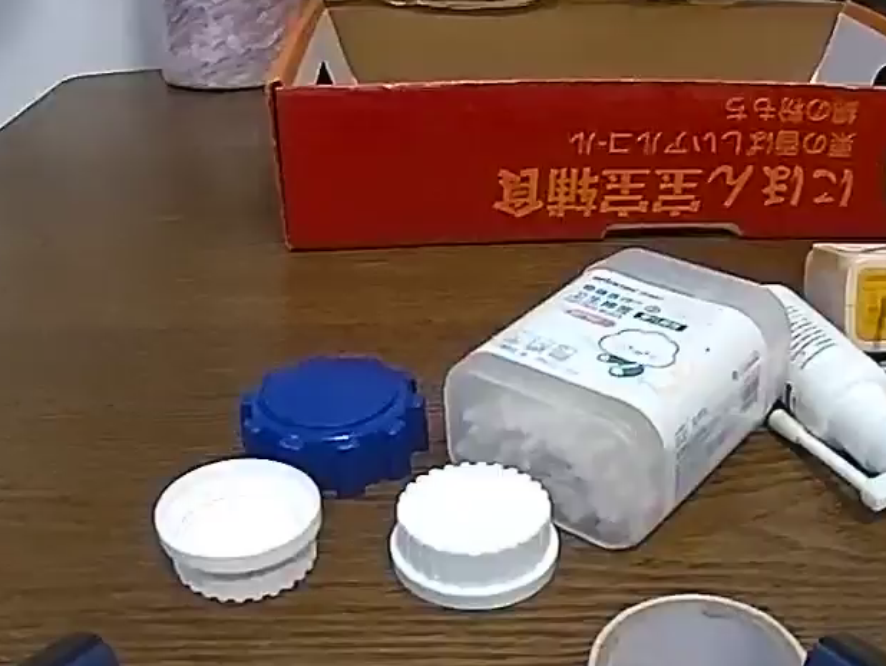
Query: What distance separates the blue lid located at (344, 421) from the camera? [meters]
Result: 0.288
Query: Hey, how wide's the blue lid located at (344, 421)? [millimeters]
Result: 52
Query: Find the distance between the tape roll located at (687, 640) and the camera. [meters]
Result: 0.215
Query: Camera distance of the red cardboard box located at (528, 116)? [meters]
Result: 0.410
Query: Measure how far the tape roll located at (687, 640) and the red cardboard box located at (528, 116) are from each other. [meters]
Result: 0.251
